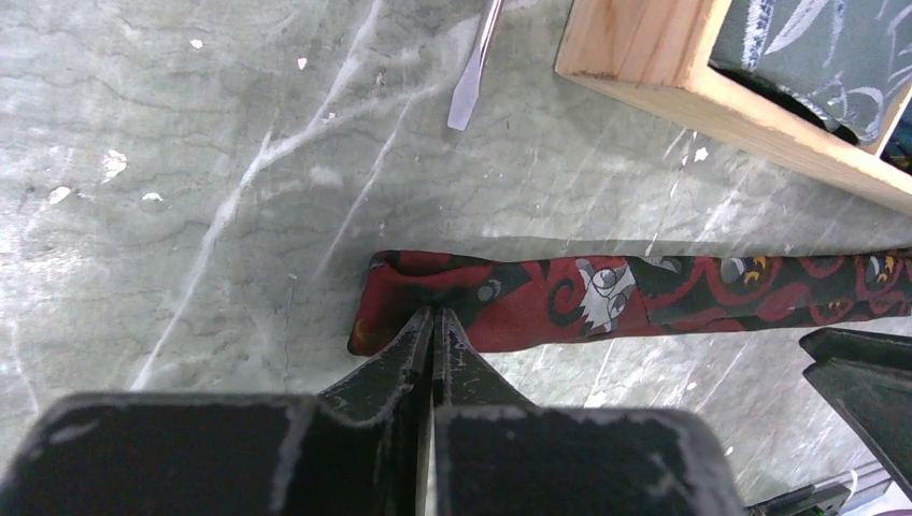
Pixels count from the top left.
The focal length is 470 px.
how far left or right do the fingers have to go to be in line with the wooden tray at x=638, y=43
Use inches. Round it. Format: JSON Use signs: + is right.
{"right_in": 2}

